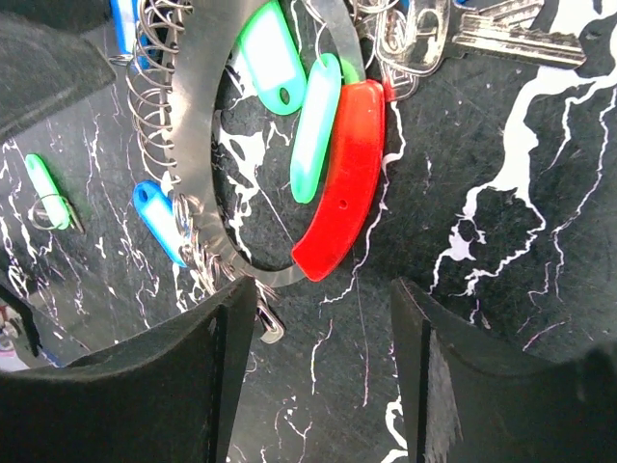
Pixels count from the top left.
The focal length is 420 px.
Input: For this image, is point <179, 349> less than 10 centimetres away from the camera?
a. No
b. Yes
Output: b. Yes
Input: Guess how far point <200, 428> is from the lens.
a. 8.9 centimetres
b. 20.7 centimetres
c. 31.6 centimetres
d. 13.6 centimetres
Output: a. 8.9 centimetres
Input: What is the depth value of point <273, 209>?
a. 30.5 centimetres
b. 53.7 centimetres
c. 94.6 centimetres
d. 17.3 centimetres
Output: d. 17.3 centimetres
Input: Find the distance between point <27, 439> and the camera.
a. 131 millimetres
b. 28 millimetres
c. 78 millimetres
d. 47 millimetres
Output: d. 47 millimetres
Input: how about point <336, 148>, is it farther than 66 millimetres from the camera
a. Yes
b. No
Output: a. Yes
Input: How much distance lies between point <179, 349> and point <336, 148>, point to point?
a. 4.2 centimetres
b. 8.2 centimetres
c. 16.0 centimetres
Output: b. 8.2 centimetres
